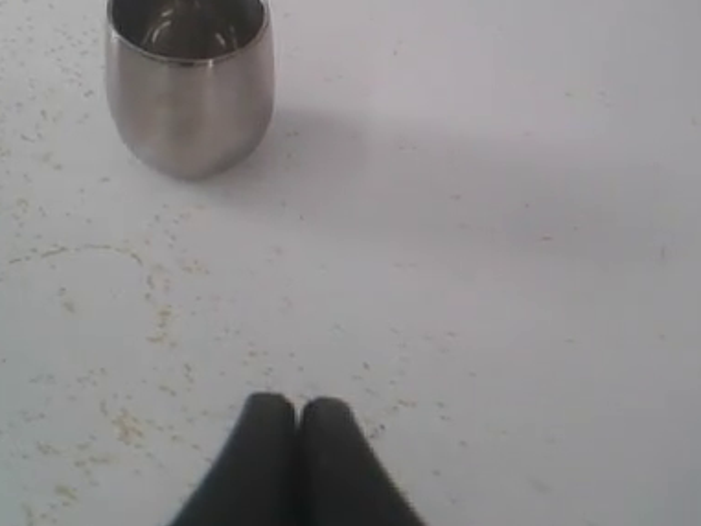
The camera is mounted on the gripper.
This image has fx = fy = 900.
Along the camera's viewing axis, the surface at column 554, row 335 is 378 millimetres out.
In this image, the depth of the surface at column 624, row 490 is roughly 340 millimetres.
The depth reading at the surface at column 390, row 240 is 400 millimetres.
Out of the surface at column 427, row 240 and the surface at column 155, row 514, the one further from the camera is the surface at column 427, row 240.
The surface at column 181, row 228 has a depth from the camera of 392 millimetres.
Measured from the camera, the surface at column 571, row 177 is 433 millimetres away.
